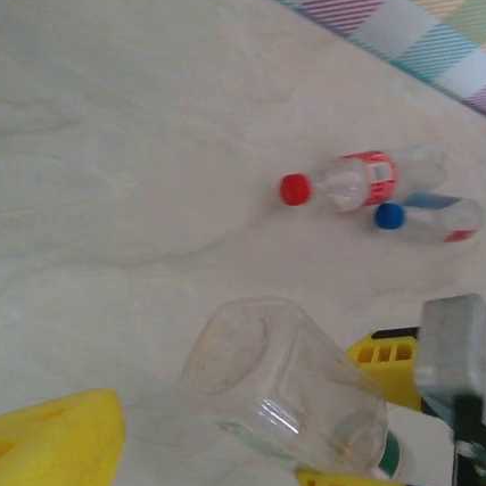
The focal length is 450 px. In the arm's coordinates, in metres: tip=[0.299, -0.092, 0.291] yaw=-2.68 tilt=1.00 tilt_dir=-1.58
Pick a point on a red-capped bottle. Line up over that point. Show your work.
Red-capped bottle: at (351, 180)
Going straight down, the gripper lands at: (74, 424)
Gap right in the image: about 0.204 m
Gap up in the image: about 0.228 m
Image right, in the arm's axes = (cos(yaw), sin(yaw)) = (cos(-2.68), sin(-2.68)) = (-0.895, -0.445)
Image up, in the arm's axes = (-sin(yaw), cos(yaw)) = (0.445, -0.895)
Move = gap right * image right + gap up * image up = 0.204 * (-0.895, -0.445) + 0.228 * (0.445, -0.895) = (-0.081, -0.295) m
Goal = tip + move = (0.299, -0.092) + (-0.081, -0.295) = (0.218, -0.387) m
Length of the move = sqrt((-0.081)^2 + (-0.295)^2) = 0.306 m
Lined up to begin with (within 0.02 m)? 0.306 >= 0.02, so no
